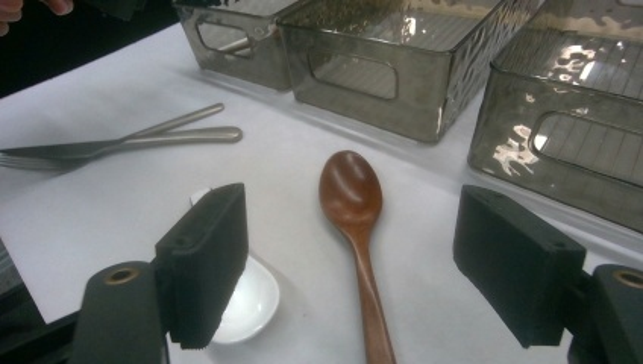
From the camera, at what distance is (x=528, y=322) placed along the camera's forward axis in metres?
0.071

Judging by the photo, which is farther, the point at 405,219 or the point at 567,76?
the point at 567,76

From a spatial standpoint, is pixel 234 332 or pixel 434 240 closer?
pixel 234 332

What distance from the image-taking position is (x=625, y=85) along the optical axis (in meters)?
0.279

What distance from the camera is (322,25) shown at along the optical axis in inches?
13.31

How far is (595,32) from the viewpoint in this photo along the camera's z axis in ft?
1.103

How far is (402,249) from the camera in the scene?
0.200 m

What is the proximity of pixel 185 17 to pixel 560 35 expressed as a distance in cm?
39.8

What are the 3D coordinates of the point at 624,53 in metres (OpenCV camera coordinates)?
(0.287, -0.122, 0.311)

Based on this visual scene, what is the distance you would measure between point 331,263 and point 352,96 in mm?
143

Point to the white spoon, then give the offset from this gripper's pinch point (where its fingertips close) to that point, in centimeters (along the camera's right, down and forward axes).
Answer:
[247, 299], offset (-5.0, 6.0, 7.3)

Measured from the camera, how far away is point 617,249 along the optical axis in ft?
0.597

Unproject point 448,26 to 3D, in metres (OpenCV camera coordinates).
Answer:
(0.156, -0.191, 0.402)

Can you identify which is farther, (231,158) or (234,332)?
(231,158)

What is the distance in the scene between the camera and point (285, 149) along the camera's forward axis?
280mm

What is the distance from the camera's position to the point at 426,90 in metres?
0.227

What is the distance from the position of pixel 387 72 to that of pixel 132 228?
0.273 metres

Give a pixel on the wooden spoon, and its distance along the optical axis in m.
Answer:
(352,205), 0.207 m

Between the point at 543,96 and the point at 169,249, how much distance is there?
0.615 ft
